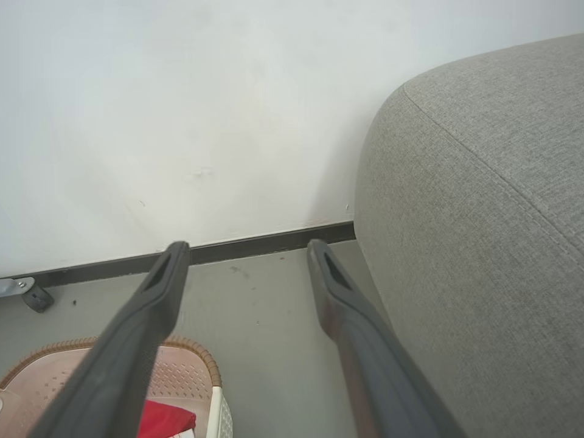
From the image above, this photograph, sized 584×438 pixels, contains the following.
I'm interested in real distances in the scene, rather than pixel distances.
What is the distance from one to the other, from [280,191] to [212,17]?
0.856 ft

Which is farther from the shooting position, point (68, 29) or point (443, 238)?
point (68, 29)

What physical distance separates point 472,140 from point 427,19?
227 millimetres

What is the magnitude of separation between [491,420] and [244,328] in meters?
0.374

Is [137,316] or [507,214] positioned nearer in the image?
[137,316]

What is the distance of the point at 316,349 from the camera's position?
449mm

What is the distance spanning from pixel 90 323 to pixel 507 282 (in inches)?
25.50

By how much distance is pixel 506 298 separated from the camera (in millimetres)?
177

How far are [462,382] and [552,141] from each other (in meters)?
0.170

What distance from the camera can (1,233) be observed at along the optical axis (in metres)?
0.512

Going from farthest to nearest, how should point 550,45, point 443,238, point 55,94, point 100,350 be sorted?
point 55,94 > point 550,45 > point 443,238 > point 100,350

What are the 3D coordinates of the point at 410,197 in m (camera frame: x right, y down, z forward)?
(0.104, -0.019, 0.276)

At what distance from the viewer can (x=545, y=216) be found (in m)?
0.172

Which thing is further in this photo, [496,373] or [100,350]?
[496,373]

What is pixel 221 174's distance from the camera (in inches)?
19.11

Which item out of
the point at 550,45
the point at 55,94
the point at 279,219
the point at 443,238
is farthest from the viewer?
the point at 279,219

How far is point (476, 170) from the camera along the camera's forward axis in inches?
8.58

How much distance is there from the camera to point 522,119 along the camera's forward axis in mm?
221

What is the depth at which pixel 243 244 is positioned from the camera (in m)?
0.583

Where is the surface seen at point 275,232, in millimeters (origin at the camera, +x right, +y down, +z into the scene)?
(-31, 25, 576)

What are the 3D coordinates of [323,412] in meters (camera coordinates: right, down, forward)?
(0.043, 0.260, 0.383)

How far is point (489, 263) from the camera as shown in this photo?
0.191m

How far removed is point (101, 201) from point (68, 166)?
0.245 ft
